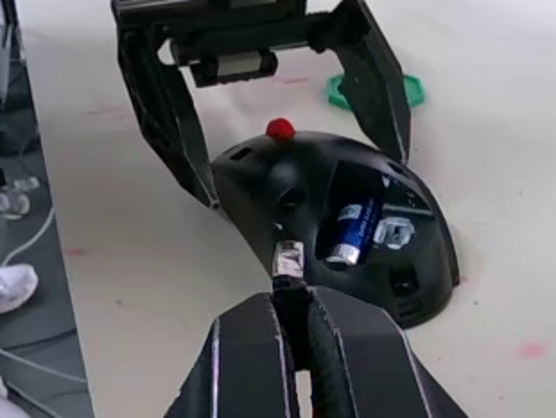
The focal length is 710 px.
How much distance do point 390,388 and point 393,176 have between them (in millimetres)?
170

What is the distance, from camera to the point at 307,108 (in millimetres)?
342

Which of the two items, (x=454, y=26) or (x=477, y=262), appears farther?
(x=454, y=26)

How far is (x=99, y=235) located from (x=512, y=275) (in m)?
0.15

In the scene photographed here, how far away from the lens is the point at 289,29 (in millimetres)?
285

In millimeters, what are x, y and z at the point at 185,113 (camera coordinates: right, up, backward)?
(-32, 33, -247)

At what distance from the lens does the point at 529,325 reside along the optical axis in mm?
225

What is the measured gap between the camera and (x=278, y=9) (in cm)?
27.5

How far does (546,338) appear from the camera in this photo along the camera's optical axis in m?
0.22

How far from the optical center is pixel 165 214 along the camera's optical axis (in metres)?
0.27

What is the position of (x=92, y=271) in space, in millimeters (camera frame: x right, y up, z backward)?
(-65, -22, -242)

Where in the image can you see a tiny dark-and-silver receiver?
(286, 262)

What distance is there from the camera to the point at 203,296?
0.23 meters

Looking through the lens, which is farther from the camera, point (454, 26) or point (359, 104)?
point (454, 26)

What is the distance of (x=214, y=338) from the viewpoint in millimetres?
80

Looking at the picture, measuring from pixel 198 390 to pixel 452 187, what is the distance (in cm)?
23.4

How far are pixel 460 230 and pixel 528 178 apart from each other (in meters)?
0.05

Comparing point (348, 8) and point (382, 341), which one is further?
point (348, 8)
